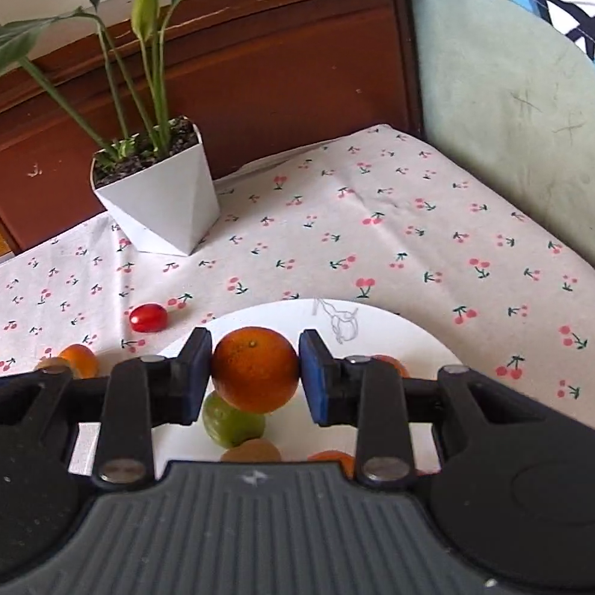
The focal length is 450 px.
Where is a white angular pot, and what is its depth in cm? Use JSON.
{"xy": [167, 205], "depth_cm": 33.1}
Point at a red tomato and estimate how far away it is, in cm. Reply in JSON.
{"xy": [147, 319], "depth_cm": 29.2}
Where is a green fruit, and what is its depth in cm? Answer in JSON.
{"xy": [227, 425], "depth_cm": 19.6}
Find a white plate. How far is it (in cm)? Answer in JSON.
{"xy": [361, 329], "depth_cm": 23.5}
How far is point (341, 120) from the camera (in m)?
0.429
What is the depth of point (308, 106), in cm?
41.4
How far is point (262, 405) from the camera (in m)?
0.126
